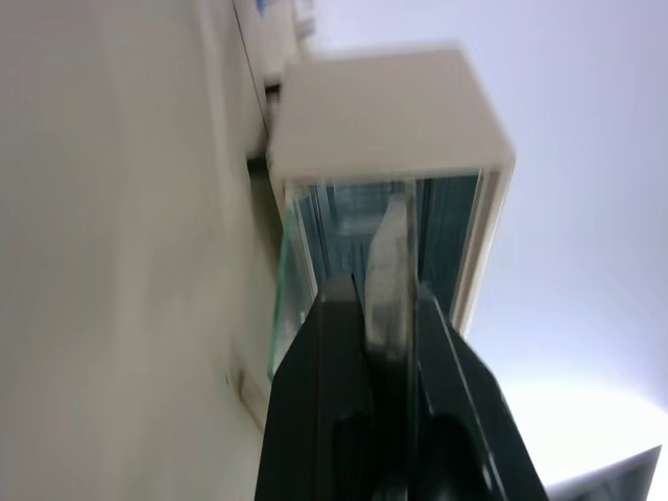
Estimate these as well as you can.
I'm checking: the surface at <294, 361> further than 1.3 in from the camera? True or false?
true

The surface at <307, 335> from the surface at <381, 368>, distance?
0.5 in

How far from the camera would you say the surface at <307, 335> is?
2.7 in

What's the distance to the surface at <485, 373> from the camera position?
2.4 in

Need depth of the surface at <436, 361> from the camera.
2.4 in

distance from camera to the surface at <401, 320>?
2.4 in

